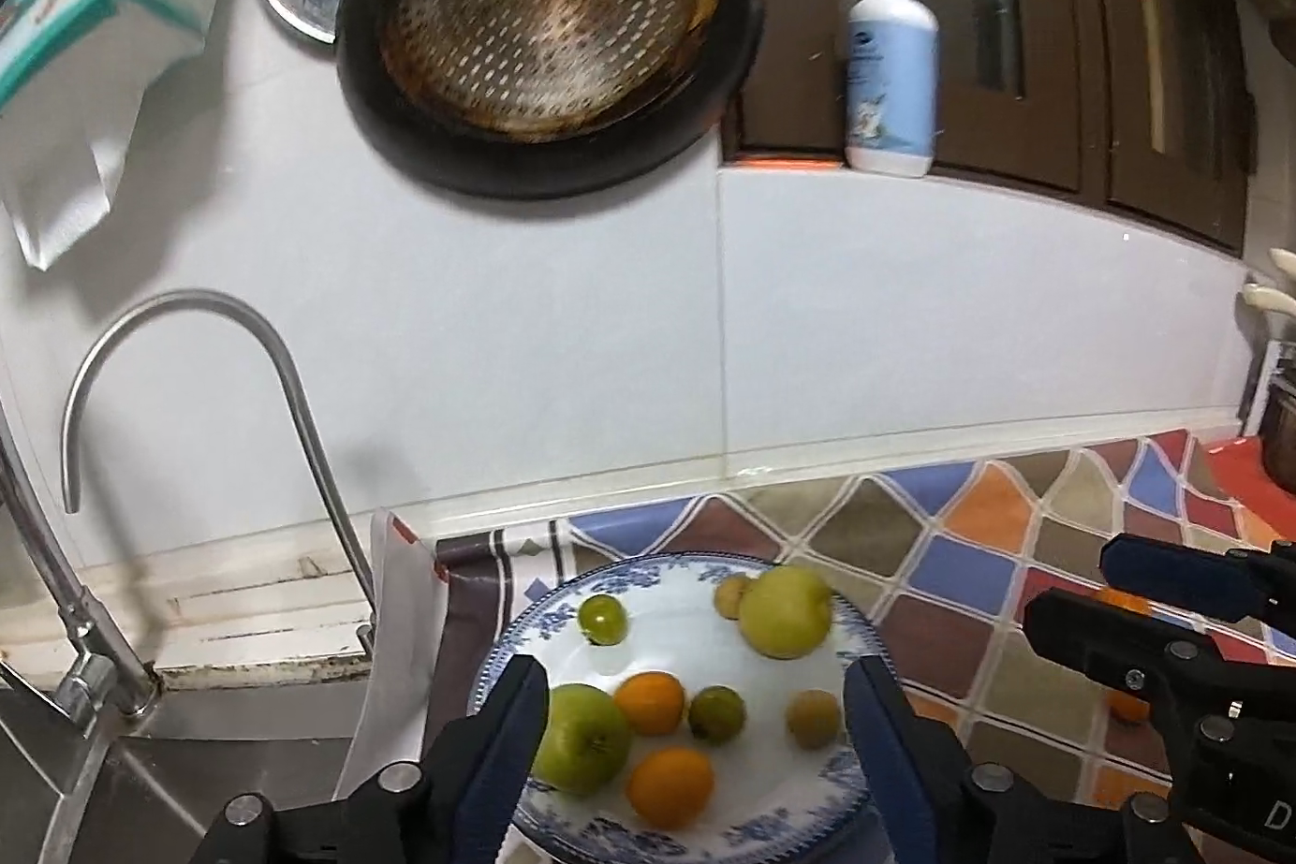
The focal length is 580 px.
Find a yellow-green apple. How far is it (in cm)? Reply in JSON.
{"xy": [785, 613], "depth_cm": 28.8}
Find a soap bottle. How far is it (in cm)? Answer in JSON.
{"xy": [892, 61], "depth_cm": 26.5}
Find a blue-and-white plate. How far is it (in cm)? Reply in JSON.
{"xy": [769, 838], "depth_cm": 21.1}
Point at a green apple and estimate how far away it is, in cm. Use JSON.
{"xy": [581, 739], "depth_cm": 22.6}
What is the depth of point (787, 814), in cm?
22.2
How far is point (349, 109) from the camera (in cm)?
21.1
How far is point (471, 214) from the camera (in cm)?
27.0
